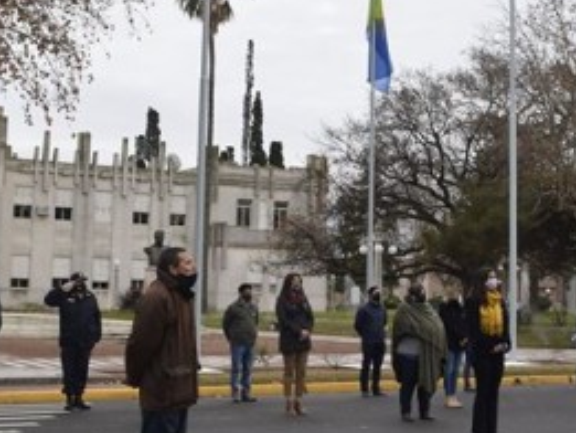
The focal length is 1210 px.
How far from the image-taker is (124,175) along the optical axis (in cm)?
7282

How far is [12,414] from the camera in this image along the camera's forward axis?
16.6 meters

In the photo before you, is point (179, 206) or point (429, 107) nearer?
point (429, 107)

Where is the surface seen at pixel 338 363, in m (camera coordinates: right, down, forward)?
(1.11, 3.17, 26.27)

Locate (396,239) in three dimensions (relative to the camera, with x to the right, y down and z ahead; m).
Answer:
(4.66, 1.00, 51.70)

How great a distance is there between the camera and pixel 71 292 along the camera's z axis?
56.5 feet

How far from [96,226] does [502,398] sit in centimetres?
5474

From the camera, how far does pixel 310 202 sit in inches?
2854

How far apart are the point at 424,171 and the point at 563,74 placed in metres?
13.1

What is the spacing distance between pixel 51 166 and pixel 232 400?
5454 cm

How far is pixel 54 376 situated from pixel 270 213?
54993 mm

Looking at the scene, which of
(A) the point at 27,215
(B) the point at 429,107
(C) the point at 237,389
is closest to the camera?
(C) the point at 237,389

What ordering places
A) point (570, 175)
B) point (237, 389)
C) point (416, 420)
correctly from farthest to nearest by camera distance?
point (570, 175)
point (237, 389)
point (416, 420)

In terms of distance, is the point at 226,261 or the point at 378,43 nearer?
the point at 378,43

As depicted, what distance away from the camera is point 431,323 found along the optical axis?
51.2 feet

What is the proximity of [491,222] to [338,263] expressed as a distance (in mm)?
9534

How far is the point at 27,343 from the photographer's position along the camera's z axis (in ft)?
112

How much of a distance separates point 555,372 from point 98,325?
437 inches

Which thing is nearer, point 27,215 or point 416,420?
point 416,420

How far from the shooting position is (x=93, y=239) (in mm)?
71904

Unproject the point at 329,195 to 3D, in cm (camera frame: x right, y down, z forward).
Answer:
(205, -102, 5851)

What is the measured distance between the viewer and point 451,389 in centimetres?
1816

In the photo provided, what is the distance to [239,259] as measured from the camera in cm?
7524
